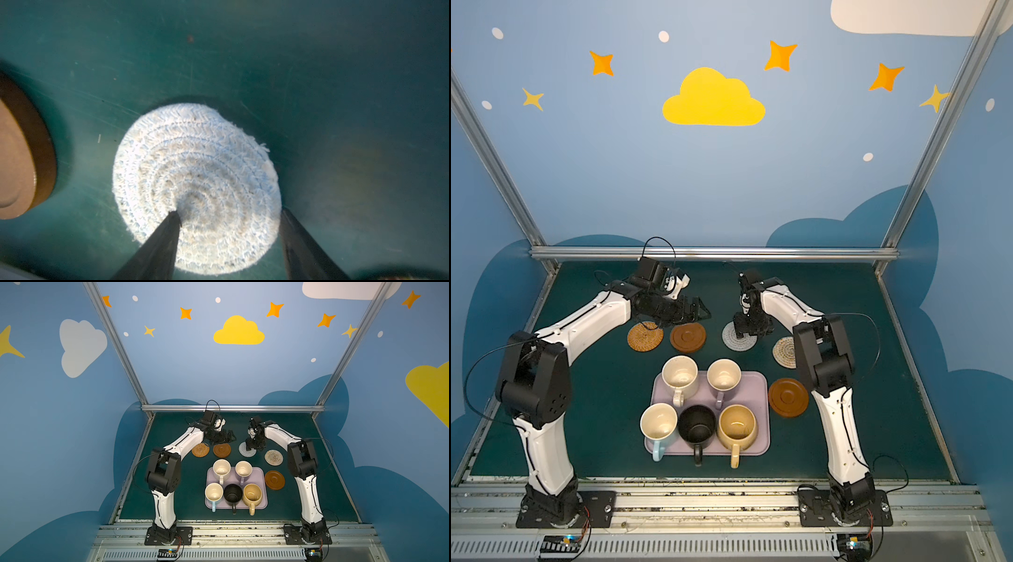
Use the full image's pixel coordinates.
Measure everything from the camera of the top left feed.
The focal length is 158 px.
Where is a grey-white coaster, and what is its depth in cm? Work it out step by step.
Position in the image: (194, 169)
Edges: (123, 139), (273, 242)
Span in the image = √((273 - 123)² + (242 - 139)²) = 182 px
True span ≈ 10.5 cm
Depth = focal length × true span / span in the image = 158 × 10.5 / 182 = 9.1 cm
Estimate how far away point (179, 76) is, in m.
0.082
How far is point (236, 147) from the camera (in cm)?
8.2
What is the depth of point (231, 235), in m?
0.093
